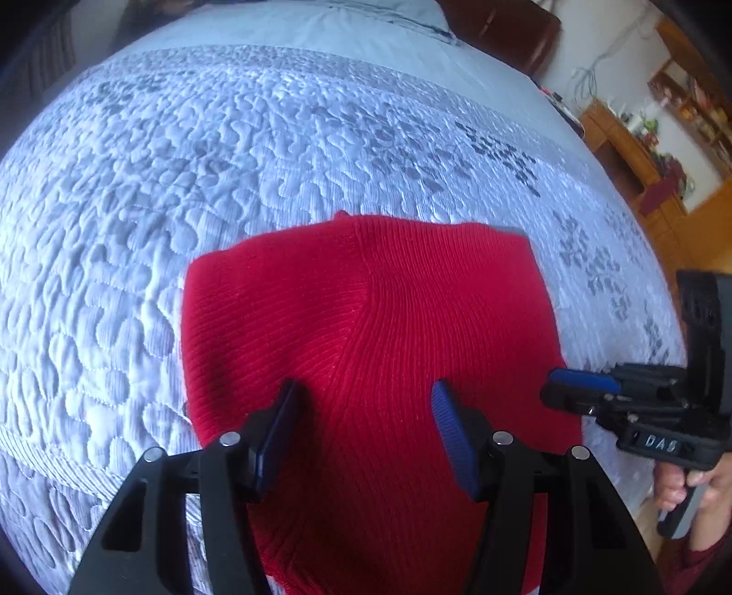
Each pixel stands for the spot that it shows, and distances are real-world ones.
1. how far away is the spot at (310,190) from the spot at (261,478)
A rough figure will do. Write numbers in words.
twenty centimetres
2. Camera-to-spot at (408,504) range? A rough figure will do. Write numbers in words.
ten centimetres
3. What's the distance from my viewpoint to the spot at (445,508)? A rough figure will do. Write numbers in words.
eleven centimetres
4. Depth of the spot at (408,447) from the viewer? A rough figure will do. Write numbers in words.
twelve centimetres
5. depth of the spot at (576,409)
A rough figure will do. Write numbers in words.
thirteen centimetres
